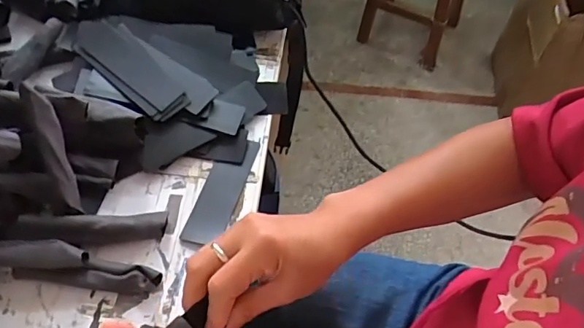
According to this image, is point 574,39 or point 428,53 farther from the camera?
point 428,53

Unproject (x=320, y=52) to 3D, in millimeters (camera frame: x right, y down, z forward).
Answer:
(101, -402, 1806)

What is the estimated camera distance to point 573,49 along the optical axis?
1289 mm

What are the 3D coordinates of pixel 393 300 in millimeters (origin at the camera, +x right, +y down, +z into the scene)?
(114, 154, 561)

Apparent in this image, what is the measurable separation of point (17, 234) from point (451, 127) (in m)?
1.307

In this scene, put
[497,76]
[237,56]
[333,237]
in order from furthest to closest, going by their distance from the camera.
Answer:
[497,76], [237,56], [333,237]

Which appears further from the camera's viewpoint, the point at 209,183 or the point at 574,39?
the point at 574,39

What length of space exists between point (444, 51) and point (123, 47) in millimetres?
1358

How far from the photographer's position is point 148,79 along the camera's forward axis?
61.4 centimetres

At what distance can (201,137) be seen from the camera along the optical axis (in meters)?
0.607

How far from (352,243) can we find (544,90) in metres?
1.135

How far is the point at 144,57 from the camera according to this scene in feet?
2.077

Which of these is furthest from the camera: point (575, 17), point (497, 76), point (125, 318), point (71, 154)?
point (497, 76)

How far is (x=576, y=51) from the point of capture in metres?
1.282

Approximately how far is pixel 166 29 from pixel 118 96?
0.124 metres

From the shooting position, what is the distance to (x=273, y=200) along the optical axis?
0.982 metres

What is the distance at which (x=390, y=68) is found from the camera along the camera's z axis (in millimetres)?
1773

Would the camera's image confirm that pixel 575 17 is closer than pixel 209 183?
No

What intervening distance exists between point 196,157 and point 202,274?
0.911 ft

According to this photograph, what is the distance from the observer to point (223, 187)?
0.587m

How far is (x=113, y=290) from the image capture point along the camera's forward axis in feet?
1.689

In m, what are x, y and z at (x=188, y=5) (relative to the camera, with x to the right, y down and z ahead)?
(-0.152, -0.233, 0.735)

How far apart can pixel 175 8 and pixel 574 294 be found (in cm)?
64.7
